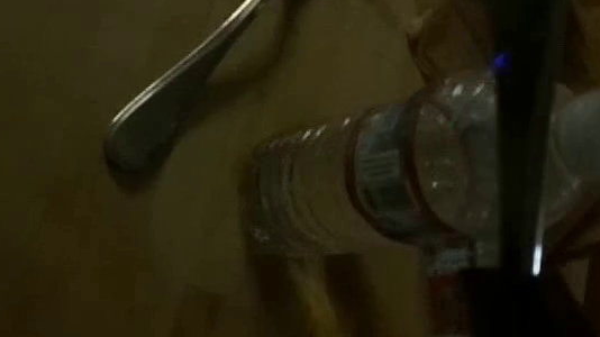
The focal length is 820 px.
[request] how far away is the thin metallic strip seen at (528, 57) from the camera in this shot
[reply] 5.7 inches
[request] How far is the thin metallic strip seen at (528, 57) from the surface at (171, 35)?
[reply] 10.8 inches
[request] How long would a straight line from the surface at (421, 127) to the surface at (39, 283) be?
[reply] 6.8 inches
[request] The surface at (178, 127): less than 8.6 inches from camera?
[reply] no
[request] What's the distance from my viewpoint to the surface at (171, 35)?
[reply] 15.6 inches
[request] Measure the surface at (166, 293) to the surface at (69, 149), straight line.
[reply] 3.0 inches
[request] Which one is farther, camera-wise: the surface at (421, 127) or the surface at (105, 49)?
[reply] the surface at (105, 49)
